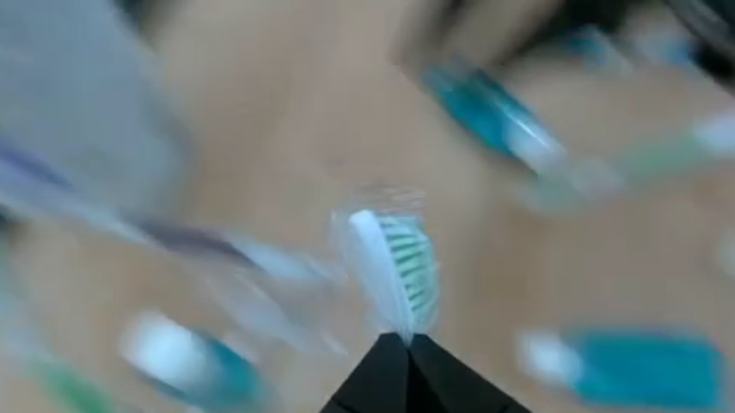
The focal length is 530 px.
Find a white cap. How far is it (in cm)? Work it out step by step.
Pixel: (549, 359)
Edges: (518, 359), (580, 359)
Span in pixels = 580 − 518 = 62 px
True span ≈ 3.1 cm
Distance from the camera = focal length × true span ÷ span in pixels = 530 × 3.1 ÷ 62 = 26.5 cm
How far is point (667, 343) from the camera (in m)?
0.263
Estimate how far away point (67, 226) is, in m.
0.363
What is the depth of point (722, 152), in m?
0.316
